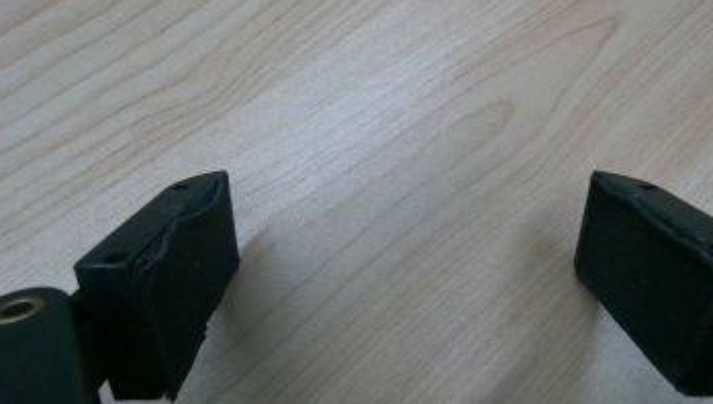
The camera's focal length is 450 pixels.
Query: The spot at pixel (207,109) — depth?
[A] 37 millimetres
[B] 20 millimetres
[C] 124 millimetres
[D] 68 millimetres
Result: C
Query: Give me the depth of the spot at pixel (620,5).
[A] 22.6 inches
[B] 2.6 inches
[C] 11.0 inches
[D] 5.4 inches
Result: D
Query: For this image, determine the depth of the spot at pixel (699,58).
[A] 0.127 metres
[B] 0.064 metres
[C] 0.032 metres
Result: A
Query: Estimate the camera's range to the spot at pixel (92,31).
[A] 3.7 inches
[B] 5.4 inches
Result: B
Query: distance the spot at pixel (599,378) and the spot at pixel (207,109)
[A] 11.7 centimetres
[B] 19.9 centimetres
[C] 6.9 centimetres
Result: A
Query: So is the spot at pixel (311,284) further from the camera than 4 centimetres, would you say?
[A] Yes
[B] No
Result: A
